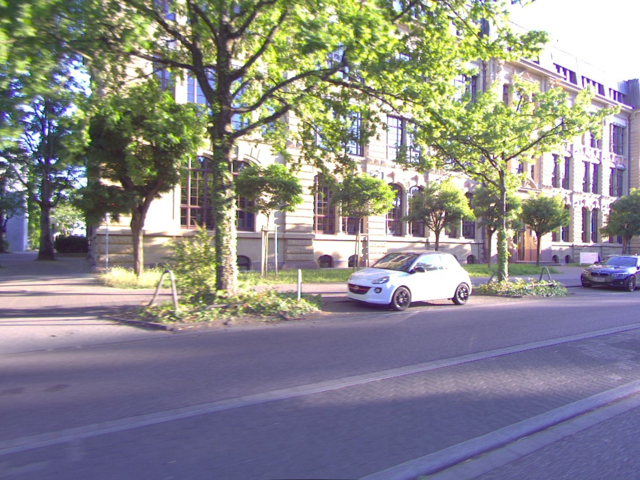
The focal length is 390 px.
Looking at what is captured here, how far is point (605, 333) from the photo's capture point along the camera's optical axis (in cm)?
695

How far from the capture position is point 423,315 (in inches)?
349

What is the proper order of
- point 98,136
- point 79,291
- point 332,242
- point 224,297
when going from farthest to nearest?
point 332,242
point 98,136
point 79,291
point 224,297

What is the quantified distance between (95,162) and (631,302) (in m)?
16.9

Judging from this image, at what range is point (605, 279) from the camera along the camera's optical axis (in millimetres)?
16155

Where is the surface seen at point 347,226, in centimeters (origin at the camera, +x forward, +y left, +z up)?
(2669, -187, 86)

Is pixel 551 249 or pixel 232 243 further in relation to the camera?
pixel 551 249

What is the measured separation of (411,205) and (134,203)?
14683mm

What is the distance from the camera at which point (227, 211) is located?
8.73m

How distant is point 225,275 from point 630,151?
2081 inches

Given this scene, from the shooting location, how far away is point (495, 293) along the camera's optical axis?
13.1 meters

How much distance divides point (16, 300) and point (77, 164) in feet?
13.6

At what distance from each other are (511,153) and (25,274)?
65.6 feet

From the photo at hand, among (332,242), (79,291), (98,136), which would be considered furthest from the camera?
(332,242)

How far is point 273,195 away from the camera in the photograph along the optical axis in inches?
682

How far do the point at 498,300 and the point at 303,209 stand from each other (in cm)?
1257

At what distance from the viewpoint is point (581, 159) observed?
41.0 meters

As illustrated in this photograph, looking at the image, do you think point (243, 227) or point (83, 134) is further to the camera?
point (243, 227)

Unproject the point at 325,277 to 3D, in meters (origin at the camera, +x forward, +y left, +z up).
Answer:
(16.41, -0.23, -1.48)

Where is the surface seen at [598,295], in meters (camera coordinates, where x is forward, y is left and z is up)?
(13.19, -9.22, -1.78)

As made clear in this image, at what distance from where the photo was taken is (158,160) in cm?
1293

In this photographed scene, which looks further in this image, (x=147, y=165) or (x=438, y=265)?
(x=147, y=165)

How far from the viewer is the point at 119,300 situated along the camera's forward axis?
9877 mm
